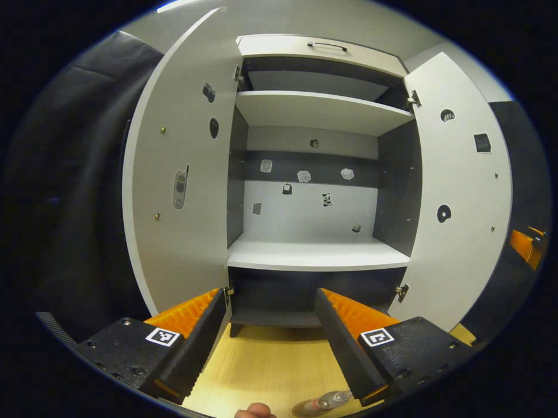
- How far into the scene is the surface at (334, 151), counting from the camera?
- It's roughly 25.6 inches from the lens.
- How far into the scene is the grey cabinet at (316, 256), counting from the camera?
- It's roughly 18.1 inches from the lens.
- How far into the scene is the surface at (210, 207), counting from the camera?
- It's roughly 11.9 inches from the lens.
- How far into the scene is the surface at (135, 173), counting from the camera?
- It's roughly 4.8 inches from the lens.
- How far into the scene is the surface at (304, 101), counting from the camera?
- It's roughly 16.6 inches from the lens.
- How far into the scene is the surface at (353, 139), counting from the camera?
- It's roughly 25.3 inches from the lens.
